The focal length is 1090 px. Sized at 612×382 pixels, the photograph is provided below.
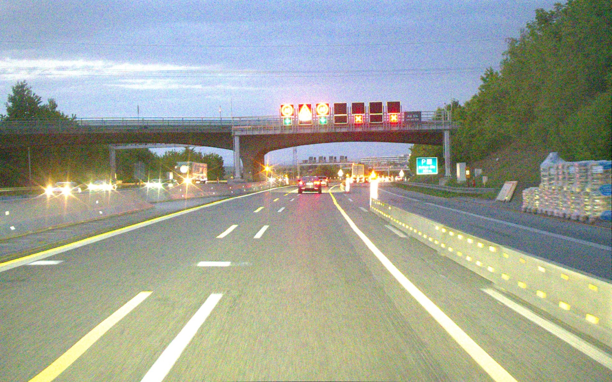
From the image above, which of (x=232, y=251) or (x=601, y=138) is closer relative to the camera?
(x=232, y=251)

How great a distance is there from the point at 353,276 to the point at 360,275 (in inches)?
12.2

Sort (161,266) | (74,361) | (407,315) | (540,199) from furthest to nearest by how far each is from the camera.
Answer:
(540,199) > (161,266) > (407,315) > (74,361)

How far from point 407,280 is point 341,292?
5.89ft

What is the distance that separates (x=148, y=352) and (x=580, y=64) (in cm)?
4636

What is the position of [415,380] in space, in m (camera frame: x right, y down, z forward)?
(0.83, 1.43, 8.09)

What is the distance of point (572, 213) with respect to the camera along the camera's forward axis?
118ft

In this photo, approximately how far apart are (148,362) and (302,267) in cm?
905

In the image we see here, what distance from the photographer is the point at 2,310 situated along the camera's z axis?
12124 mm

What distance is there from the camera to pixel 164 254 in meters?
20.2

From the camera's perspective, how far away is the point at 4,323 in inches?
438

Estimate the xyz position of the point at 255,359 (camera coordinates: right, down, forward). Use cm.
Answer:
(-39, 140, 889)

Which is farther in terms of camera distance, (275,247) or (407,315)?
(275,247)

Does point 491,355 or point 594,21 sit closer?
point 491,355

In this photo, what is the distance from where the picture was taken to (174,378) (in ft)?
26.8

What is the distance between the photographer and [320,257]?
19752mm

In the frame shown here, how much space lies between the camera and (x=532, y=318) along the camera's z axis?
11552 millimetres

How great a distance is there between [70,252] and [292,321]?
1047cm

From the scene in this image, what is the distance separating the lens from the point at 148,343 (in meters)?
9.86

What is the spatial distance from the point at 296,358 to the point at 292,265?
916 centimetres

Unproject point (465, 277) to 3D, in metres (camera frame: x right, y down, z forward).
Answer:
(2.39, 1.32, 16.16)

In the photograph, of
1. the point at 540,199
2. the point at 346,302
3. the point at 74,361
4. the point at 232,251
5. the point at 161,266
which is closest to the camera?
the point at 74,361

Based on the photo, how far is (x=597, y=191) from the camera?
1266 inches
